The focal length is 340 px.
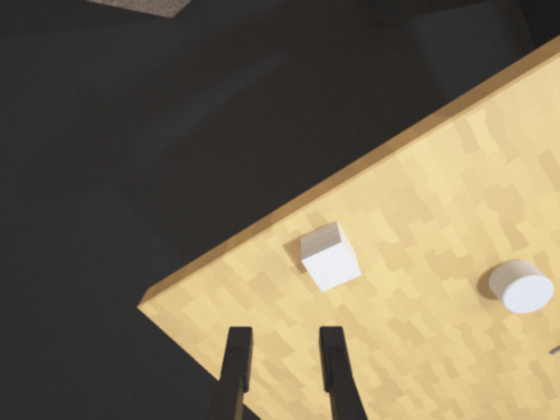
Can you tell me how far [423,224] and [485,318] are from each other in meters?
0.119

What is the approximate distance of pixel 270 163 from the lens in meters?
1.161

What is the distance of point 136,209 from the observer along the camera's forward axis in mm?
1261

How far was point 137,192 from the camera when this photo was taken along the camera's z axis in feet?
4.039

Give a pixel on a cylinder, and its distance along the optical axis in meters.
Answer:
(521,286), 0.259 meters

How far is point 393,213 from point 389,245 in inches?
1.16

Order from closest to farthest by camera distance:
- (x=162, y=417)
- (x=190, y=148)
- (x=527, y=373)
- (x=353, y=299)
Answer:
(x=353, y=299) < (x=527, y=373) < (x=190, y=148) < (x=162, y=417)

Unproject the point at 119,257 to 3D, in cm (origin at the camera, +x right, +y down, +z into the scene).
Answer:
(-64.6, 19.2, 136.1)

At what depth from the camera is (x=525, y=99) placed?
8.72 inches

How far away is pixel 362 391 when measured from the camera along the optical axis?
0.353 meters

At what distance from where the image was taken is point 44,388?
1742 millimetres

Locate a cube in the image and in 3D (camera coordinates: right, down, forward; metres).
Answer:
[329,256], at (0.035, 0.034, 0.243)

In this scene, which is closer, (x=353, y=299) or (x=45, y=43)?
(x=353, y=299)

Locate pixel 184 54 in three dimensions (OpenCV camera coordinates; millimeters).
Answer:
(-289, -469, 1021)

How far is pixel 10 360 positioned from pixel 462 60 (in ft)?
7.535

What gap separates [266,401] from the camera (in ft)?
1.202

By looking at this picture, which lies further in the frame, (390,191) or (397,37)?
(397,37)

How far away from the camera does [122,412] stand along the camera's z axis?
1806 millimetres

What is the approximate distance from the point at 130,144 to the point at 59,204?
15.33 inches
